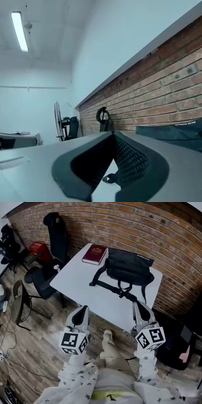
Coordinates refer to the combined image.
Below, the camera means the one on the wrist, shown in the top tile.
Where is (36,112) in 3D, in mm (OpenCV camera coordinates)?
(-1862, 367, 2645)

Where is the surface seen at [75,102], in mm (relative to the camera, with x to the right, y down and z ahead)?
(-682, 33, 2630)

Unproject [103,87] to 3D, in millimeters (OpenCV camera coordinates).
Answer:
(38, -183, 1351)

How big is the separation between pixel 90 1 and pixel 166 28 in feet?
6.051

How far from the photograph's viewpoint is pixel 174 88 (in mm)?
471

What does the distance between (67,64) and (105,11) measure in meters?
2.553

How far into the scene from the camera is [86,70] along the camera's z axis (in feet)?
5.276

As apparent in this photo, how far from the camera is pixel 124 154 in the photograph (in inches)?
3.62

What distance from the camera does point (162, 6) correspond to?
0.991 feet

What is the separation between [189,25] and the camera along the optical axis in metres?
0.294

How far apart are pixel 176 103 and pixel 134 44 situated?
477mm

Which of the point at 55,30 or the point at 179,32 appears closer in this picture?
the point at 179,32

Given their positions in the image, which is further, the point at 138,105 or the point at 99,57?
the point at 99,57

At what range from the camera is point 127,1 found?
1.755 feet

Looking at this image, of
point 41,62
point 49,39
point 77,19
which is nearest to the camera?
point 77,19

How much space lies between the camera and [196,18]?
22.9cm

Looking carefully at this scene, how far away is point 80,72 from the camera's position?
2035mm

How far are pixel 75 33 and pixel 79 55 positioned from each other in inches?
22.50

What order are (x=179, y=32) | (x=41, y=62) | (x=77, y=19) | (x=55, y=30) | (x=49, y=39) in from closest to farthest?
(x=179, y=32), (x=77, y=19), (x=55, y=30), (x=49, y=39), (x=41, y=62)

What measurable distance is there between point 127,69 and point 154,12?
21.26 inches

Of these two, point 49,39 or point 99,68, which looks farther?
point 49,39

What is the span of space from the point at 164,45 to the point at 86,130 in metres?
2.337

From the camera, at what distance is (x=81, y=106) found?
269.3cm
